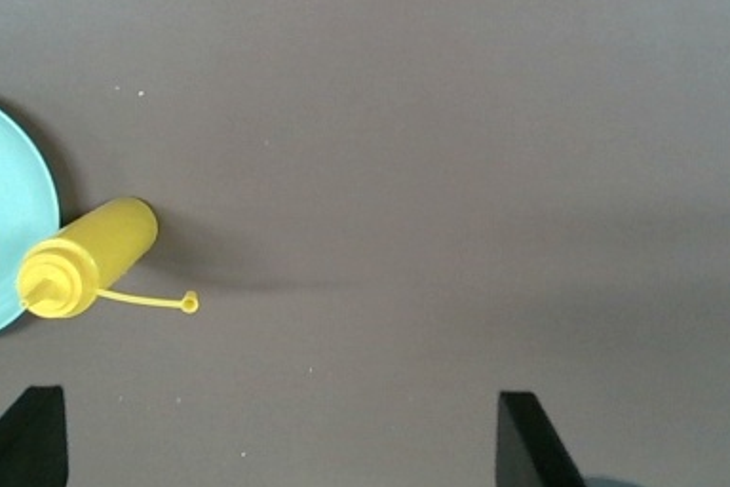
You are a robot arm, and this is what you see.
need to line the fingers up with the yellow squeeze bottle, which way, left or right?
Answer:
Left
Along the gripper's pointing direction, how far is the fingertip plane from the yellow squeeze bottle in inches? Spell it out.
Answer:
Ten inches
